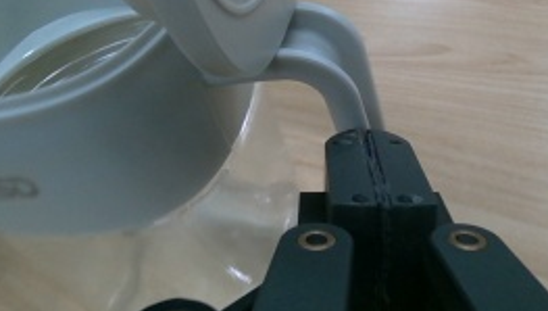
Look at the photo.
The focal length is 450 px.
Q1. I'd like to know the distance between point x=365, y=80 and the jug handle seen at x=336, y=72.
A1. 0.020 m

Q2. How far is it from point x=444, y=234 over to point x=311, y=38?
Options: 0.058 m | 0.249 m | 0.120 m | 0.028 m
A2. 0.058 m

Q3. How far from point x=59, y=61 is point x=390, y=247?
Options: 0.234 m | 0.130 m
A3. 0.130 m

